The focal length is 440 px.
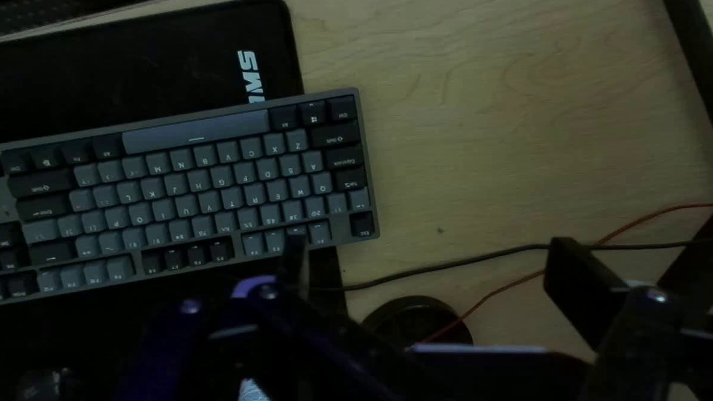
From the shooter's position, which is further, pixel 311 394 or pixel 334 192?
pixel 334 192

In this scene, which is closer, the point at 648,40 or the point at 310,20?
the point at 310,20

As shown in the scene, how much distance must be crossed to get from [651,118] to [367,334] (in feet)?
1.467

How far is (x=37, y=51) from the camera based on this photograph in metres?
0.353

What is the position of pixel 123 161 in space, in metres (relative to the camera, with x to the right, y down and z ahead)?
(-0.190, -0.031, 0.353)

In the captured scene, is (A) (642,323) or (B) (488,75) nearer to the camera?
(A) (642,323)

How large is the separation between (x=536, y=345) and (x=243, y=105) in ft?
1.298

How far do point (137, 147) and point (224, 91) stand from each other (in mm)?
84

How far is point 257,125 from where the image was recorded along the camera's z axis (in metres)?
0.359

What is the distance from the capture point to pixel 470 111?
404mm

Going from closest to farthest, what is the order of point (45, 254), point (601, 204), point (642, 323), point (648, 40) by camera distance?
point (642, 323)
point (45, 254)
point (648, 40)
point (601, 204)

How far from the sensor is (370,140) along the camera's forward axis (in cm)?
40.1

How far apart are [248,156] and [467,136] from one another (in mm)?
200

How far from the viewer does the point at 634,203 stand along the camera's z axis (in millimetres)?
449

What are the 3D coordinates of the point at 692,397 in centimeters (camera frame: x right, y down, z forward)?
(39.9, 23.4, 53.0)

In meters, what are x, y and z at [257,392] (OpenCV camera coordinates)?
(-0.083, 0.161, 0.366)

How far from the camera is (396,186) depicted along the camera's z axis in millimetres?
417

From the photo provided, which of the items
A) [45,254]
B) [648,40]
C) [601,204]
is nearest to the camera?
[45,254]

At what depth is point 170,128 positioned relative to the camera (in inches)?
13.95

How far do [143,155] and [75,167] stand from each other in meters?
0.054

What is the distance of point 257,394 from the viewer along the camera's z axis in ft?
1.195

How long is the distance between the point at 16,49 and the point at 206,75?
0.496 feet

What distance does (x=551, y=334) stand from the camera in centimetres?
48.4
